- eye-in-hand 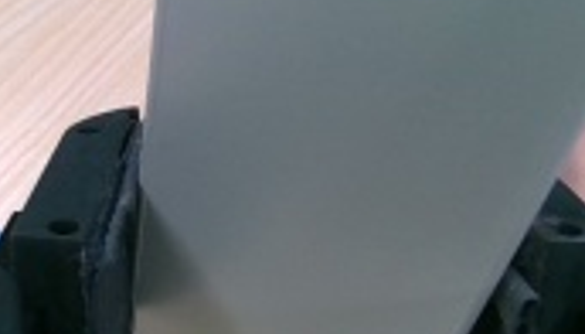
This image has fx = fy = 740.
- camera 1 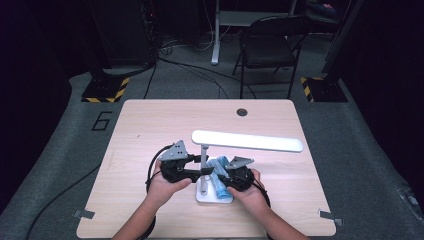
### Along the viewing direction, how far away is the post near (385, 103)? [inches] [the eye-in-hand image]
The post near (385, 103) has a depth from the camera of 2.9 inches.

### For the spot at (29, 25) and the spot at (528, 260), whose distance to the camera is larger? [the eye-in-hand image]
Between the spot at (528, 260) and the spot at (29, 25), the one that lies farther from the camera is the spot at (29, 25).

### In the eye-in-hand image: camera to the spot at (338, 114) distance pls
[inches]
Looking through the camera, the spot at (338, 114) is about 2.9 inches away.

